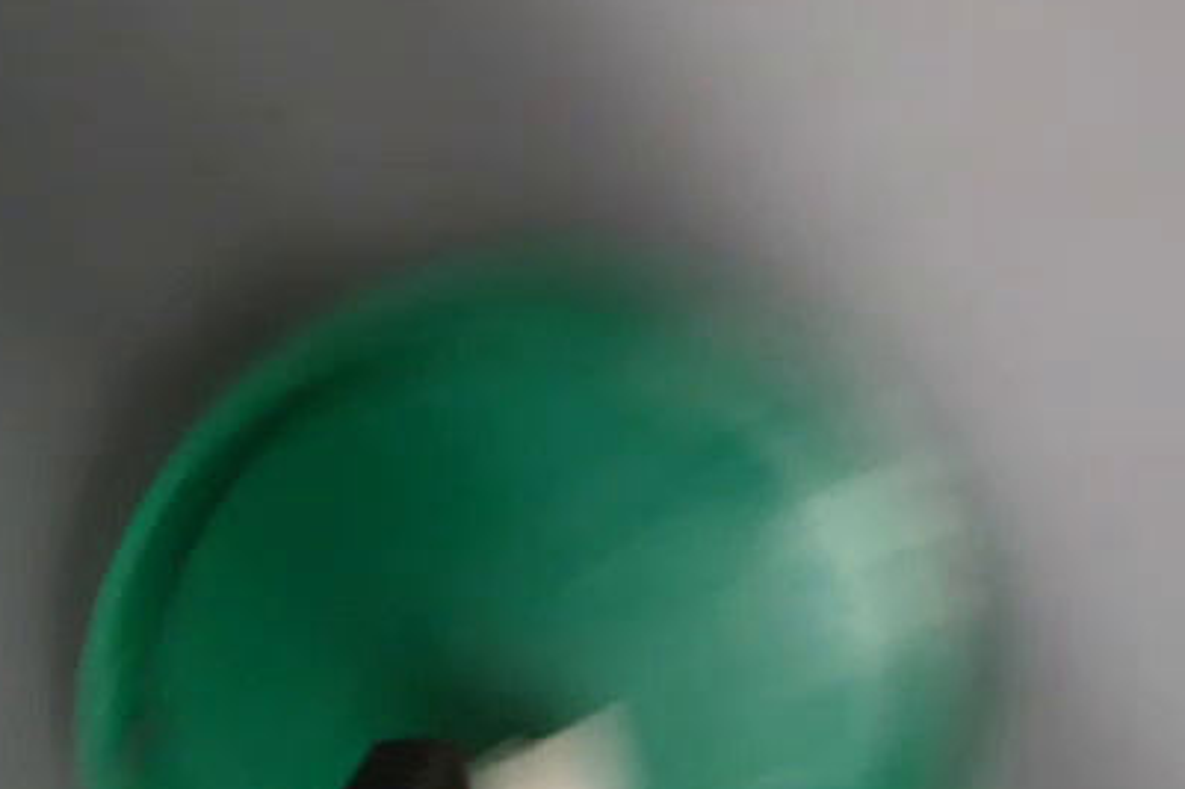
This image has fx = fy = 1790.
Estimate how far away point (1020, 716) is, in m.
0.19
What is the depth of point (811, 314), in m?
0.17
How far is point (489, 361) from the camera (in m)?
0.17
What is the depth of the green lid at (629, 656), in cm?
17.7
